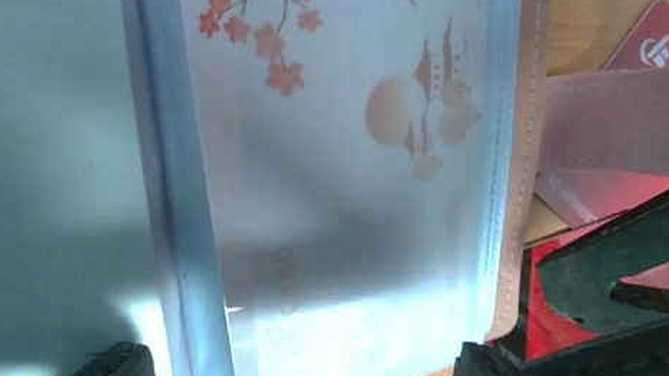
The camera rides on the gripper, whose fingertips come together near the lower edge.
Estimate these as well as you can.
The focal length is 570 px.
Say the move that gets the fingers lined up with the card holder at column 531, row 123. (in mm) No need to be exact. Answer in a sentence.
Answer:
Move the gripper 49 millimeters to the right and 28 millimeters up.
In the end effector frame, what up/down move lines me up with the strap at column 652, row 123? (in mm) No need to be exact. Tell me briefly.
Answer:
Looks like 35 millimeters up.
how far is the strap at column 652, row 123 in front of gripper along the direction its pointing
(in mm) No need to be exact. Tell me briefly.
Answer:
Roughly 29 millimeters ahead of the tips.
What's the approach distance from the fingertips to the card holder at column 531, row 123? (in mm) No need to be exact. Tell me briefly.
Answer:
It's 45 millimeters.
